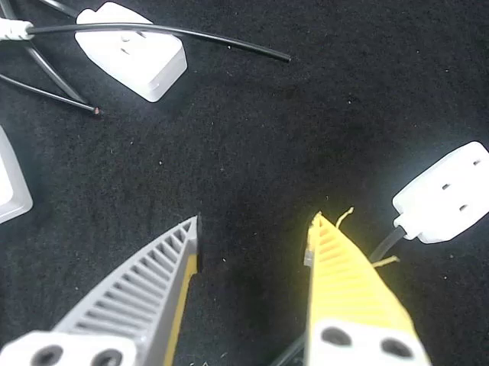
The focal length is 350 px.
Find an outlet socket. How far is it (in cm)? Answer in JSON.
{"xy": [447, 191], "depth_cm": 15.6}
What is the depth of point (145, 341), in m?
0.077
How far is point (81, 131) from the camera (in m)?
0.171
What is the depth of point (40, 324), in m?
0.145
